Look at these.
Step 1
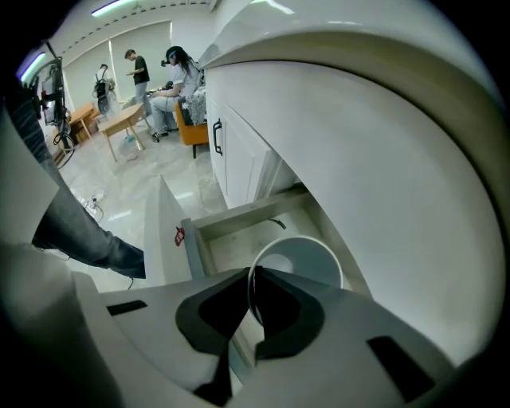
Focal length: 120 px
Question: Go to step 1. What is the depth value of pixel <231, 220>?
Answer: 0.170 m

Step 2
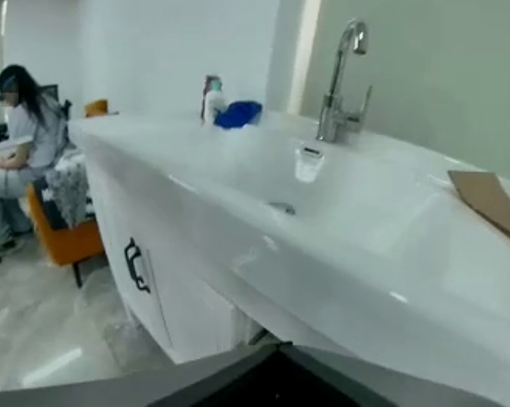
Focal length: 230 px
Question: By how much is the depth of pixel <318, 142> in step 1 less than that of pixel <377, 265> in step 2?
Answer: 0.031 m

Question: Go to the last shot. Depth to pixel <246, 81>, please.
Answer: 0.749 m

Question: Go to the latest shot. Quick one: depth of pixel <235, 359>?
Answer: 0.083 m

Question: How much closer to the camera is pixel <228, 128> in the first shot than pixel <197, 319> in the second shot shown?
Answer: 0.076 m

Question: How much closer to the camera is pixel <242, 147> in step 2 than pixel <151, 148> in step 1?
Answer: 0.462 m

